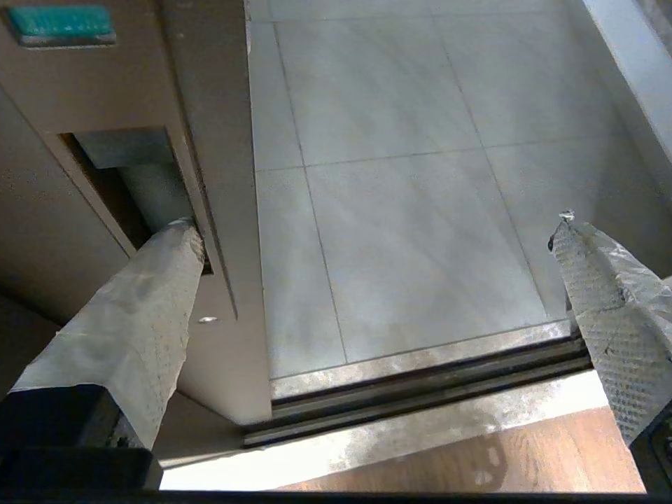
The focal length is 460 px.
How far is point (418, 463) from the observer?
3.573ft

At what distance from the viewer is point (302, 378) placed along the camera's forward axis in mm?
1181

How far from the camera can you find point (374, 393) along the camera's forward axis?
115.6 cm

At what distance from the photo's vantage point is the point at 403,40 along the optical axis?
1665 mm

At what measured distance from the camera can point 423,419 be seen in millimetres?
1123

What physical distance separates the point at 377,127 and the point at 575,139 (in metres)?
0.720

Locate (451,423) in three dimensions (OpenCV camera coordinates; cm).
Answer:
(28.4, 42.6, 112.2)

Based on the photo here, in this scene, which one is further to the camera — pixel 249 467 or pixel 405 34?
pixel 405 34

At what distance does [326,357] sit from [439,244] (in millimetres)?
480

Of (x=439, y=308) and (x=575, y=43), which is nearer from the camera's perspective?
(x=439, y=308)

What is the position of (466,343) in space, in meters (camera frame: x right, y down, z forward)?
(0.357, 0.251, 1.249)

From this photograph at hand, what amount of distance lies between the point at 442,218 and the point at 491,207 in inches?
6.87

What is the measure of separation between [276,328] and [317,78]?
33.60 inches

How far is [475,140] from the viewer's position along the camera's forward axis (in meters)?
1.549

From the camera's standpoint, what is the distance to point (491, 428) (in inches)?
44.21

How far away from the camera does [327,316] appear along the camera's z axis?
4.083ft

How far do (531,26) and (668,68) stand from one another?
21.65 inches

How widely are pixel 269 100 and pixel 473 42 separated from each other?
2.721 feet

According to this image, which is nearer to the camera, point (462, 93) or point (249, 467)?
point (249, 467)

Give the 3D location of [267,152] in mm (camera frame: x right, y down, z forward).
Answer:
(-210, -300, 1391)

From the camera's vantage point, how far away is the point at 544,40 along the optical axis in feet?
5.823
